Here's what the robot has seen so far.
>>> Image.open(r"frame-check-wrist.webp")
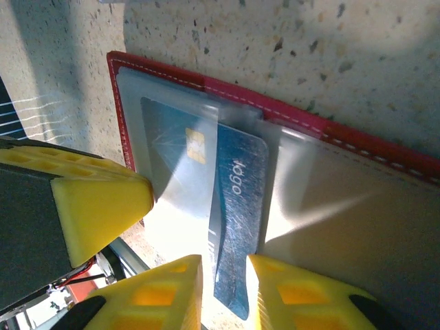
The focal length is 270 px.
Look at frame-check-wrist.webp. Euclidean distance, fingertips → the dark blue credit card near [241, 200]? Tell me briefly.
Around 2.7 centimetres, I'd say.
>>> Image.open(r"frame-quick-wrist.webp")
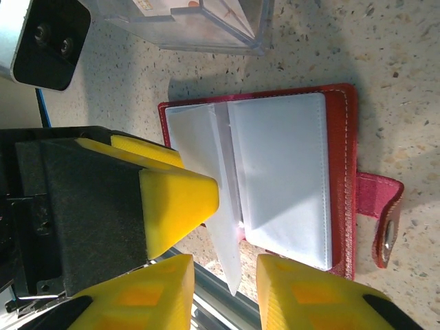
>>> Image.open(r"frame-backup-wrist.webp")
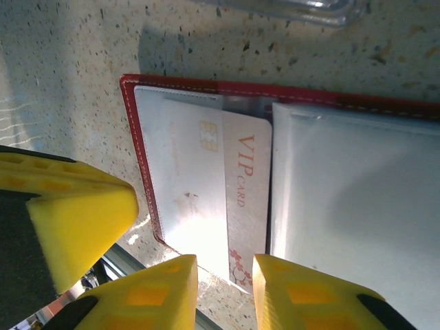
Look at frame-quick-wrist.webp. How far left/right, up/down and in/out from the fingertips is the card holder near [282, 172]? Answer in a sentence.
The move is 3.2 centimetres right, 0.5 centimetres up and 6.2 centimetres forward.
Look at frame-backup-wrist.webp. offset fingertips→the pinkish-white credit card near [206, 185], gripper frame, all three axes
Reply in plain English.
To get to the pinkish-white credit card near [206, 185]: 0.8 centimetres left, 1.5 centimetres up and 3.1 centimetres forward.
